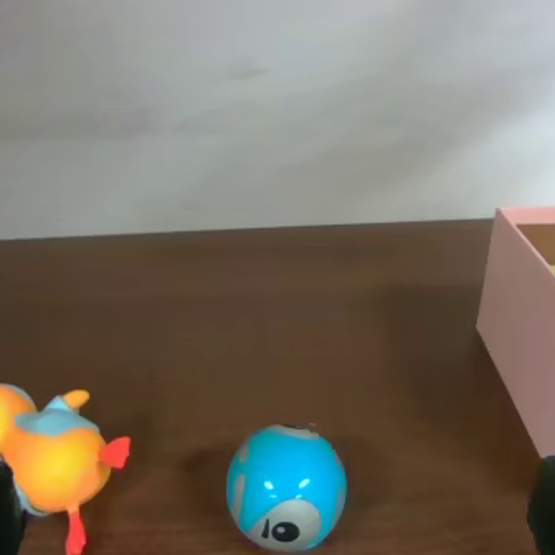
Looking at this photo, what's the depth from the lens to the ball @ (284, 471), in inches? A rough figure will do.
10 in.

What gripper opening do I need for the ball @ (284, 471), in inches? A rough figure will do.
2 in.

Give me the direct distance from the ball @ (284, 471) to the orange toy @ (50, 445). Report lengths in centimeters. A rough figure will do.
12 cm.

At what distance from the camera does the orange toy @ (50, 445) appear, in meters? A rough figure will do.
0.27 m.

